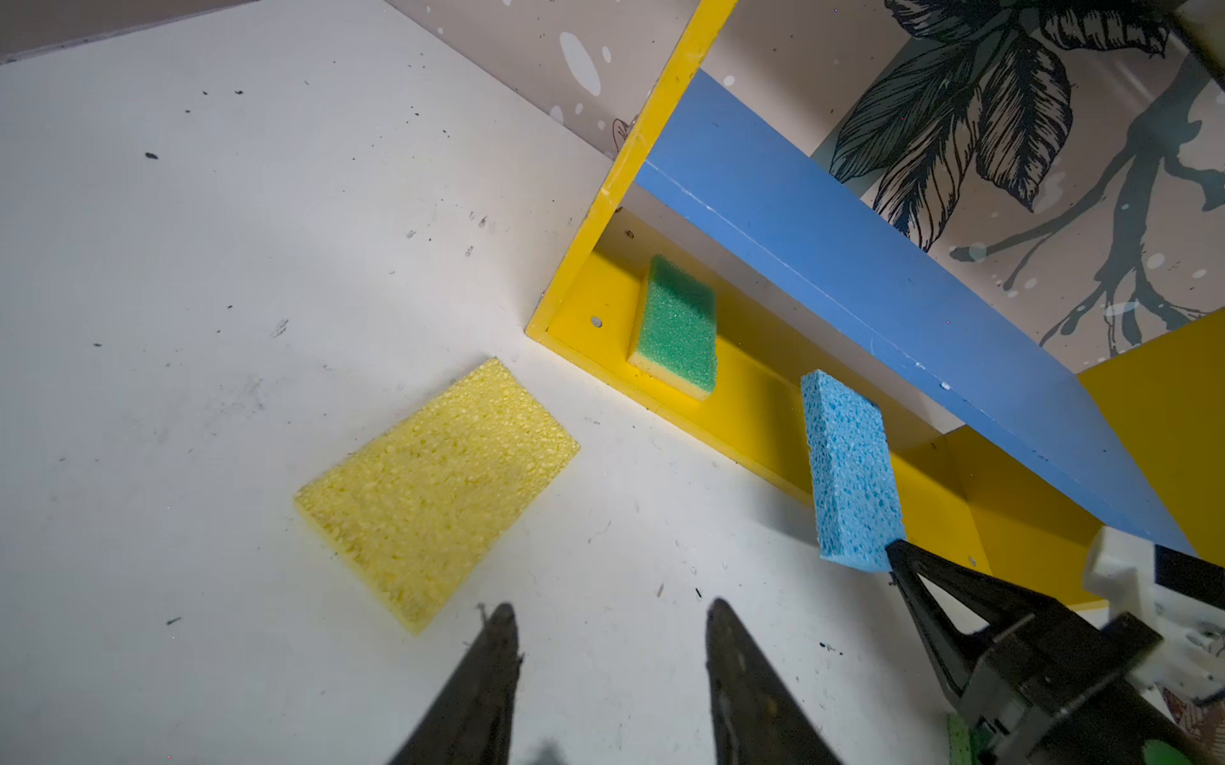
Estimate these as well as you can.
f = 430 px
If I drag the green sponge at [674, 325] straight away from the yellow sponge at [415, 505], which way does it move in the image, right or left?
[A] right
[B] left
A

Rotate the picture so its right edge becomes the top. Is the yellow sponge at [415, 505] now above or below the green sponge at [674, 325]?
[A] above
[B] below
B

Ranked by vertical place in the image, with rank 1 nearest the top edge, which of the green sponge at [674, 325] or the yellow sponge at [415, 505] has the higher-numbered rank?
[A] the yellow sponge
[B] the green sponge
A

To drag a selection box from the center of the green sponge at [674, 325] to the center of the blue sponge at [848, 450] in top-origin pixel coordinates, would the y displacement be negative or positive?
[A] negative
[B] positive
B

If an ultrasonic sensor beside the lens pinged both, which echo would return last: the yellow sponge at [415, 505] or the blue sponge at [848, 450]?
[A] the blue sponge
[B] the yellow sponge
A

